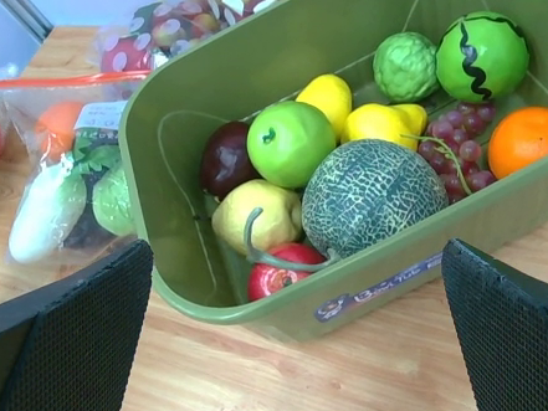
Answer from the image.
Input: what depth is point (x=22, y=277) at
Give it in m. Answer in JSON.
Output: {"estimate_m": 0.620}
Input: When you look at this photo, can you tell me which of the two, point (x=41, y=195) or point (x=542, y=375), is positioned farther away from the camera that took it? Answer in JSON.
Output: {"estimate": "point (x=41, y=195)"}
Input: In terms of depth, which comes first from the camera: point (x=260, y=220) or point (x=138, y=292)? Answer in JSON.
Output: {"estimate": "point (x=138, y=292)"}
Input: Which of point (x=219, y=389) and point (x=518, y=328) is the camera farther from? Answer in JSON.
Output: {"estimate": "point (x=219, y=389)"}
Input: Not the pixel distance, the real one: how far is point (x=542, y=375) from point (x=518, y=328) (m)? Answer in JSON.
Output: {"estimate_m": 0.012}
